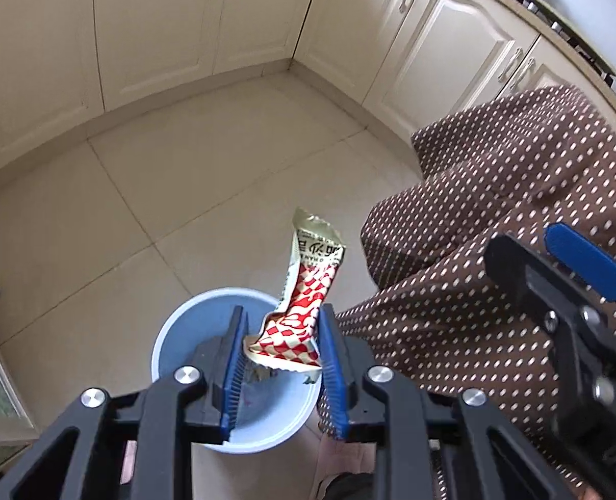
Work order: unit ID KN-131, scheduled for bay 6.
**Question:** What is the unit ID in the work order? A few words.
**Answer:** KN-131

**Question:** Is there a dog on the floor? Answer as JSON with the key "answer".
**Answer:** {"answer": "no"}

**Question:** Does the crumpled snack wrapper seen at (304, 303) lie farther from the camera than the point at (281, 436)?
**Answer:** No

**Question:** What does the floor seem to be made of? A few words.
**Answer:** Beige tiles

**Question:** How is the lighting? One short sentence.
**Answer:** The scene is evenly and clearly lit.

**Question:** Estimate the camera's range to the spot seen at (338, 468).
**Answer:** 566 mm

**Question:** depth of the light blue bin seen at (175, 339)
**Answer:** 422 mm

